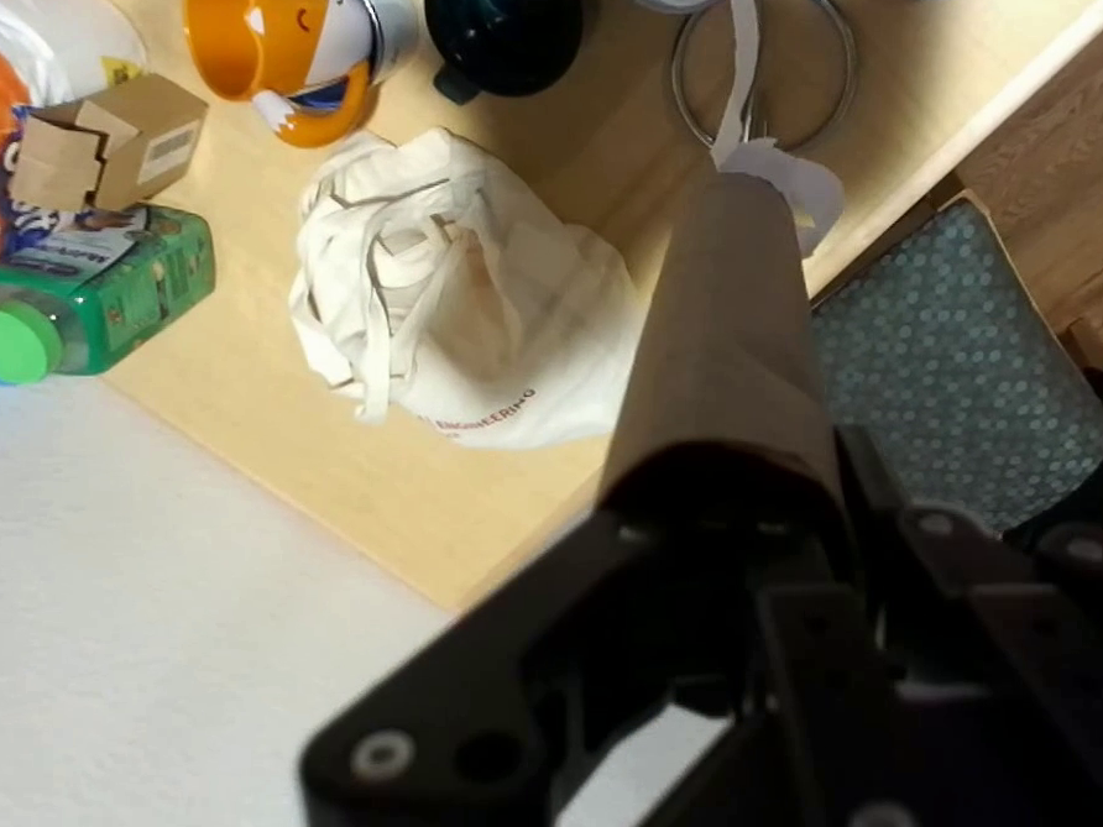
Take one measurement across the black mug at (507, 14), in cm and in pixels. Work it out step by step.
Actual size ≈ 10.2 cm
Edge pixels: (425, 23), (583, 7)
Size in pixels = sqrt((583 - 425)^2 + (23 - 7)^2) = 159 px
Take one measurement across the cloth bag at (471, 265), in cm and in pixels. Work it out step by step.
Actual size ≈ 20.9 cm
Edge pixels: (432, 427), (497, 159)
Size in pixels = sqrt((497 - 432)^2 + (427 - 159)^2) = 276 px
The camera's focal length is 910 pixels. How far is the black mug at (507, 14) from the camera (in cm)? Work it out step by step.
Depth = focal length * actual size / size in pixels = 910 * 10.2 / 159 = 58.4 cm
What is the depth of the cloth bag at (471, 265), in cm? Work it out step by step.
Depth = focal length * actual size / size in pixels = 910 * 20.9 / 276 = 68.9 cm
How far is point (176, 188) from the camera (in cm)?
75.8
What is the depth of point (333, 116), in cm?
57.6
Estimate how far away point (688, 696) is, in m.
0.124
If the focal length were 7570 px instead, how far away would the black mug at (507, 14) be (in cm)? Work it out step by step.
Depth = focal length * actual size / size in pixels = 7570 * 10.2 / 159 = 485.6 cm
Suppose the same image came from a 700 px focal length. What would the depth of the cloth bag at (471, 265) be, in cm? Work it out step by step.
Depth = focal length * actual size / size in pixels = 700 * 20.9 / 276 = 53.0 cm
